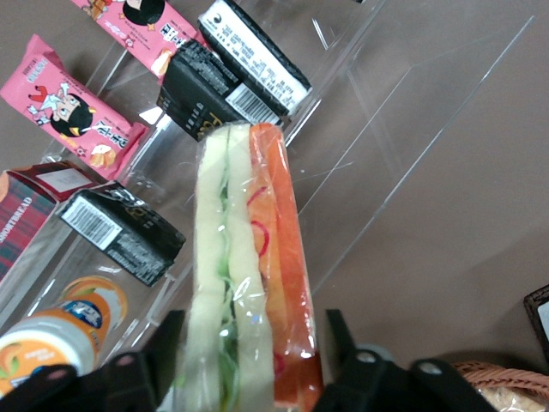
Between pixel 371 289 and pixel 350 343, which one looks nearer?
pixel 350 343

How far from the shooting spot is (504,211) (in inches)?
14.69

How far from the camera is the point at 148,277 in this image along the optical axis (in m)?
0.214

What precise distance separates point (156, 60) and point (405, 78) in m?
0.240

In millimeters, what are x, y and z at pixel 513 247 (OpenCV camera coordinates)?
(275, 48, 382)

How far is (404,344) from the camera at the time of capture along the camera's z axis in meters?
0.399

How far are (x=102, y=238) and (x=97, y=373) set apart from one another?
126 millimetres

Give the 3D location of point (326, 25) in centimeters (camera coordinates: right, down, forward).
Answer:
(4.7, -17.8, 32.3)

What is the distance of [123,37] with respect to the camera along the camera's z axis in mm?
254

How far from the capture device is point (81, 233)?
205 millimetres

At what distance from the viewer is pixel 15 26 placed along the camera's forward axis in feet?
1.006

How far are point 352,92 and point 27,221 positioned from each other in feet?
0.997

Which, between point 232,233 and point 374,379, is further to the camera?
point 232,233

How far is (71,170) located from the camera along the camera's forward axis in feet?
0.942

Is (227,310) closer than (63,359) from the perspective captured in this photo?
Yes

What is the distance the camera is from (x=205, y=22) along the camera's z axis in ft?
0.609

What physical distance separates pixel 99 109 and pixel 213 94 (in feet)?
0.414
